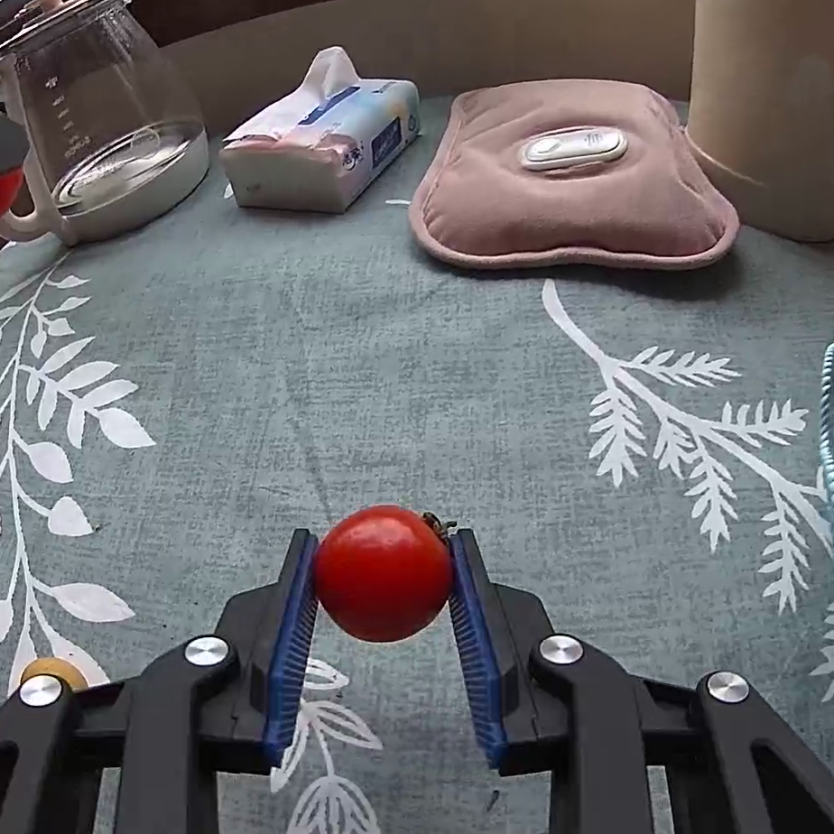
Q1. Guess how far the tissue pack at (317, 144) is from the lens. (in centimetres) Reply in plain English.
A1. From the viewpoint of this photo, the tissue pack at (317, 144) is 30 cm away.

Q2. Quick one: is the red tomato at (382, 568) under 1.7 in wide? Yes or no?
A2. Yes

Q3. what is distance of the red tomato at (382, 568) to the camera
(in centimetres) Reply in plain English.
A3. The red tomato at (382, 568) sits 10 cm from the camera.

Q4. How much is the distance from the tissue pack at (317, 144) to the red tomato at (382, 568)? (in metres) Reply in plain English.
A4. The red tomato at (382, 568) lies at a distance from the tissue pack at (317, 144) of about 0.28 m.

